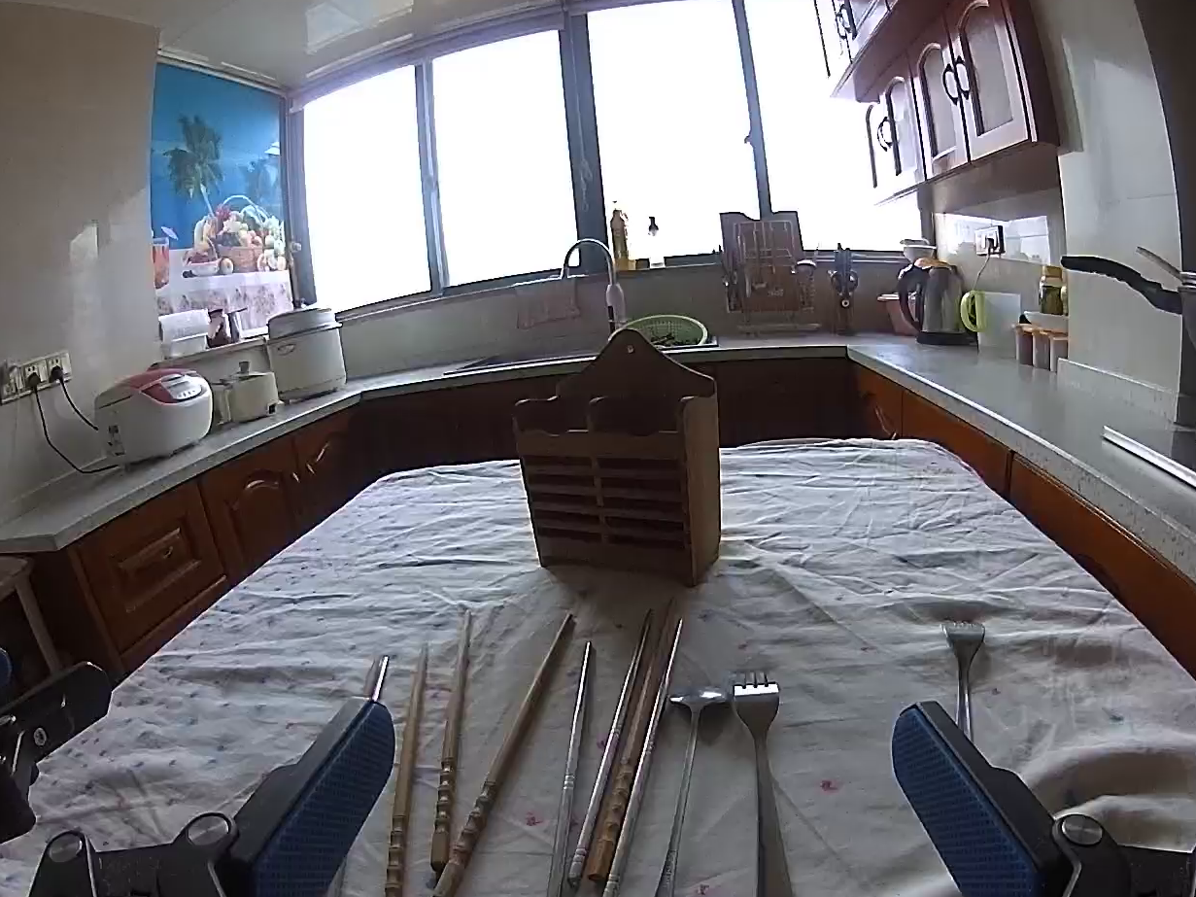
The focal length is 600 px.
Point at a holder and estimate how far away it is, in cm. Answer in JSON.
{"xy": [619, 470], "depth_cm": 44.4}
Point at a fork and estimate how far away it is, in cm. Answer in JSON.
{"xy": [765, 796], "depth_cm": 24.9}
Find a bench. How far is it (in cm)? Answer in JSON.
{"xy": [823, 543], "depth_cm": 49.2}
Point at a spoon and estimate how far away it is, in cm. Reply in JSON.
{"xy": [677, 825], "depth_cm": 24.1}
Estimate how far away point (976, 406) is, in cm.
71.9
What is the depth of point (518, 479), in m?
0.74
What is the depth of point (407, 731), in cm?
30.7
